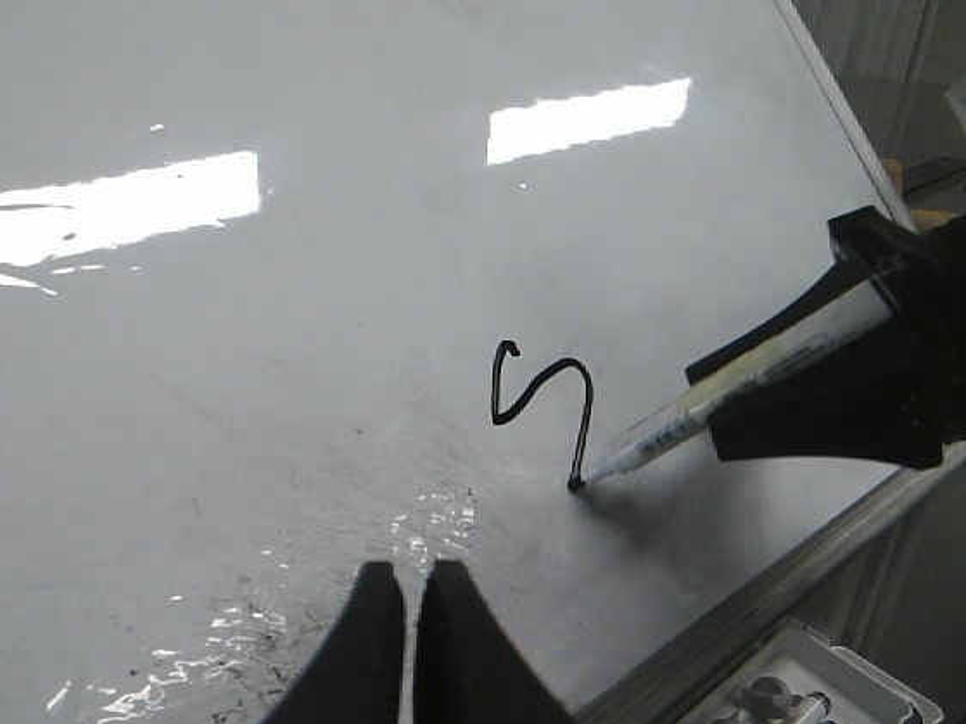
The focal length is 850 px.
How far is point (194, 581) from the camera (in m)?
0.255
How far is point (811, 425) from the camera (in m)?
0.301
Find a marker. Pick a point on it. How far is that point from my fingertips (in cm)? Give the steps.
Where the fingertips would meet: pixel (411, 622), depth ≈ 11.6 cm
Marker: pixel (859, 310), depth ≈ 29.2 cm
Forward = object depth - fingertip depth = 29.2 - 11.6 = 17.6 cm
Right of the fingertips ≈ 15.2 cm
Down from the fingertips ≈ -5.7 cm
Straight-line distance = √(forward² + right² + down²) = √(17.6² + 15.2² + (-5.7)²) = 23.9 cm
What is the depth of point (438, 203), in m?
0.357
